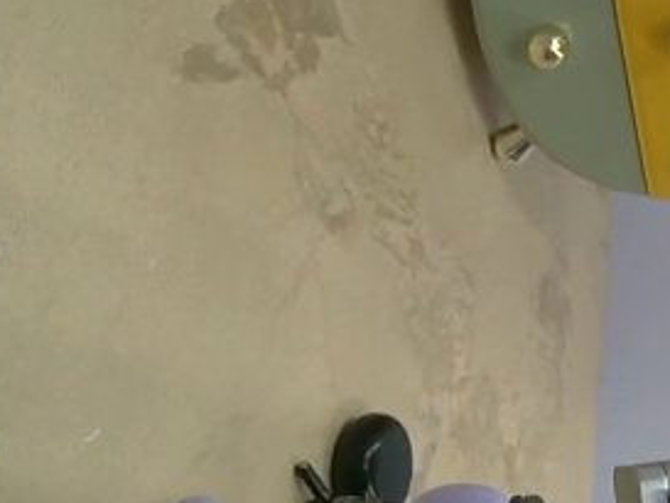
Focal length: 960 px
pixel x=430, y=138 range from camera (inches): 20.3
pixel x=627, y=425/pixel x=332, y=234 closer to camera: pixel x=332, y=234
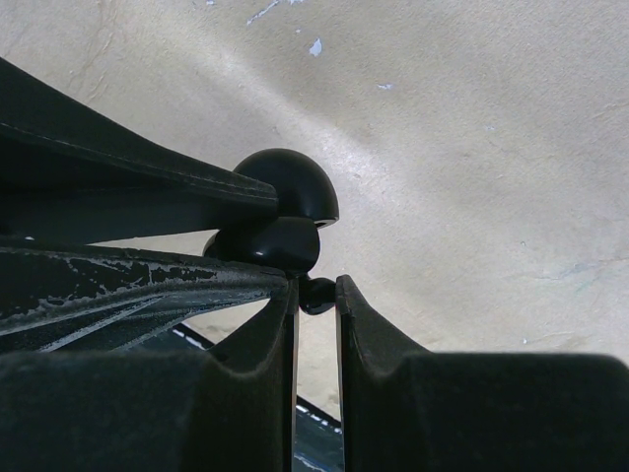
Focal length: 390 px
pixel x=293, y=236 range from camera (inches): 4.4
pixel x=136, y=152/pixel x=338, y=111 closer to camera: pixel x=136, y=152
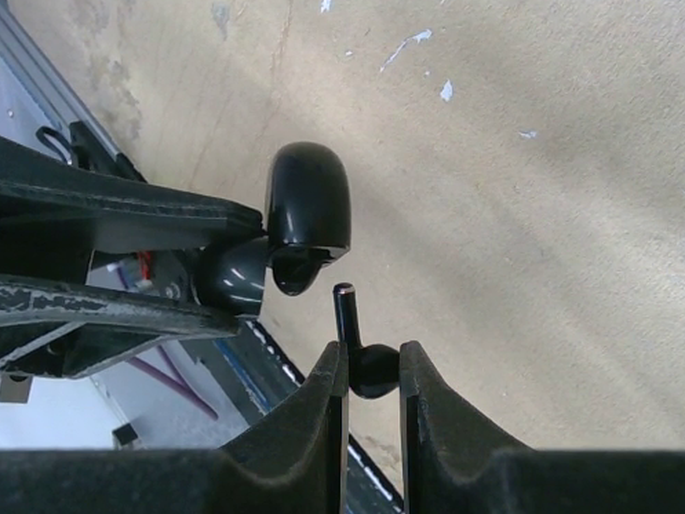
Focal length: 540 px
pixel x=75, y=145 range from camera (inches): 19.7
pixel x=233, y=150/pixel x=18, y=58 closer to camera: pixel x=233, y=150
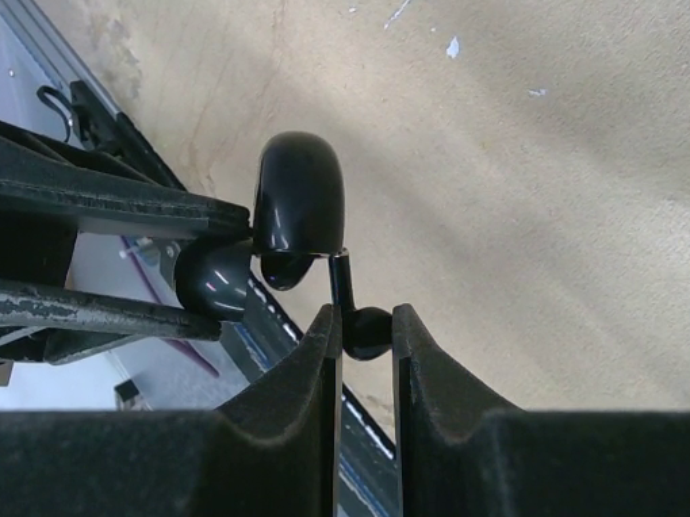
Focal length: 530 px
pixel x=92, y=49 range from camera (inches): 17.6
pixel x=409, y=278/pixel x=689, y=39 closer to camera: pixel x=689, y=39
